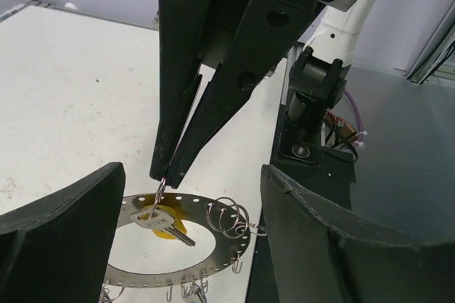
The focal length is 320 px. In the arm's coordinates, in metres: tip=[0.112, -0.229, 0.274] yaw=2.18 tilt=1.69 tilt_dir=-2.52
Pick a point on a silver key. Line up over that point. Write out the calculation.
Silver key: pixel (160, 223)
Spot straight below the gripper: below the image
Gap right in the image: about -0.015 m
Gap up in the image: about 0.008 m
Image right, in the arm's axes = (cos(yaw), sin(yaw)) = (cos(2.18), sin(2.18)) = (-0.572, 0.820)
Image up, in the arm's axes = (-sin(yaw), cos(yaw)) = (-0.820, -0.572)
Move = gap right * image right + gap up * image up = -0.015 * (-0.572, 0.820) + 0.008 * (-0.820, -0.572) = (0.002, -0.017) m
Target = tip + move = (0.112, -0.229) + (0.002, -0.017) = (0.114, -0.246) m
Distance to move = sqrt(0.002^2 + (-0.017)^2) = 0.017 m
Lined up before the move (within 0.02 m)? 0.017 < 0.02, so yes
